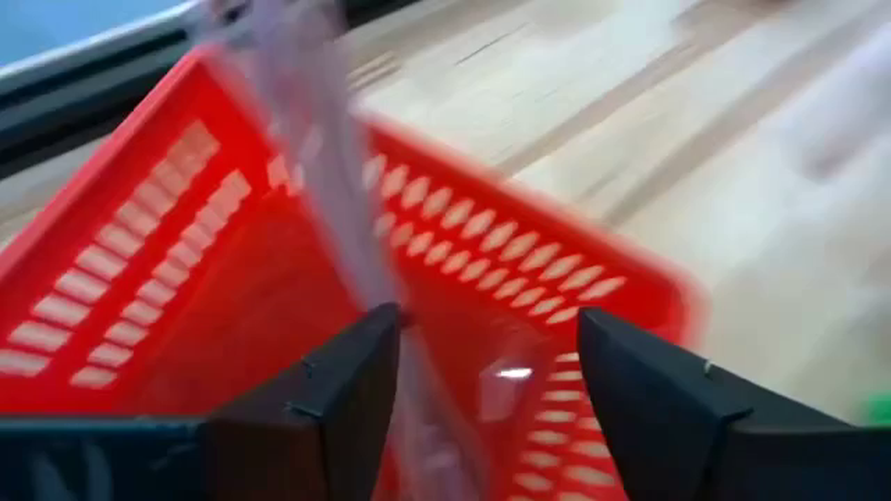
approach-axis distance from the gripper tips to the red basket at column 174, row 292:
0.030 metres.
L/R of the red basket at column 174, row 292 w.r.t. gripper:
Left.
